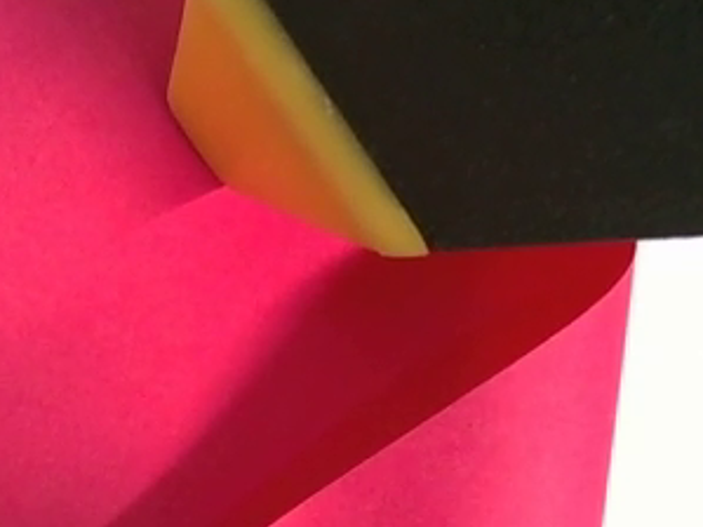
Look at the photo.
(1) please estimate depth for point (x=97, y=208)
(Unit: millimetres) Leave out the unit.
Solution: 111
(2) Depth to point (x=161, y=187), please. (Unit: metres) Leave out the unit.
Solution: 0.116
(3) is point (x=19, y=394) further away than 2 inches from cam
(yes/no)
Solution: Yes
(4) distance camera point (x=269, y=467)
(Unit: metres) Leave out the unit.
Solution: 0.112
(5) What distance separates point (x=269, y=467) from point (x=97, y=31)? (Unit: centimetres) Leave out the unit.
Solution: 5.9
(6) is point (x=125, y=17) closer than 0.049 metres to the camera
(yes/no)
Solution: No
